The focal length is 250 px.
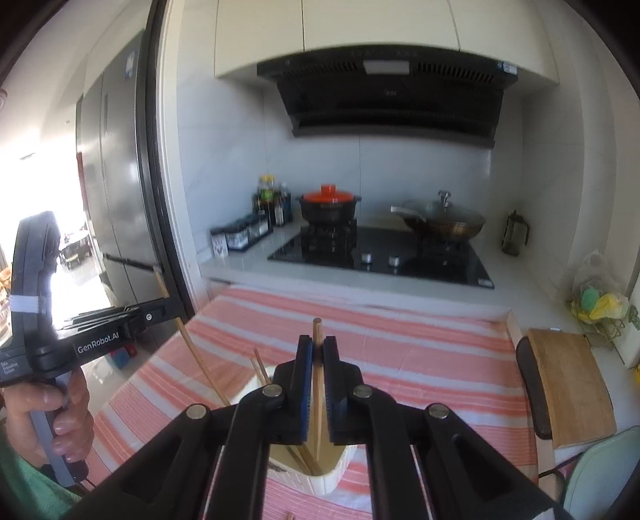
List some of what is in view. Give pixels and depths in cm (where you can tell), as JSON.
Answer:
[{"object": "lidded wok", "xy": [444, 220], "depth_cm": 65.2}, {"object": "wooden cutting board", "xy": [572, 384]}, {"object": "fridge", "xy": [116, 180], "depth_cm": 74.5}, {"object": "red-lidded pot", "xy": [329, 204], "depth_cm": 82.3}, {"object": "black hob", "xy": [380, 256], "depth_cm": 81.5}]

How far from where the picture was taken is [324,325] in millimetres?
603

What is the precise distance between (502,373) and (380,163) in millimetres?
942

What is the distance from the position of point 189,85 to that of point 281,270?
29.51 inches

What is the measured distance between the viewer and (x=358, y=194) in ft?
3.59

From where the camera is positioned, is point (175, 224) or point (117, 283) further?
point (117, 283)

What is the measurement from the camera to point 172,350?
0.52 meters

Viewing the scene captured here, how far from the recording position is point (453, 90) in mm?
583

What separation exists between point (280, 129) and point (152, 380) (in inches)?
46.00

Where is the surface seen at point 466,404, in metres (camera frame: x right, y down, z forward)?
(0.287, 0.243, 0.357)

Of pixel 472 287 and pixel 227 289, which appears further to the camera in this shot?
pixel 227 289

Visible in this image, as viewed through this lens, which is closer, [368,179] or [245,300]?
[245,300]

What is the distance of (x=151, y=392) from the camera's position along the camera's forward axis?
401mm

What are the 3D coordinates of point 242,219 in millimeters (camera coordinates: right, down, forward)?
(-306, -238, 973)

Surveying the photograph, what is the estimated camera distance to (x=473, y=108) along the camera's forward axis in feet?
1.99

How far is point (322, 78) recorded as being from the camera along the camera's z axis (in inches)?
27.76

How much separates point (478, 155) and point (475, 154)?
0.02 meters

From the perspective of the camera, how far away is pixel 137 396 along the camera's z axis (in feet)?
1.27
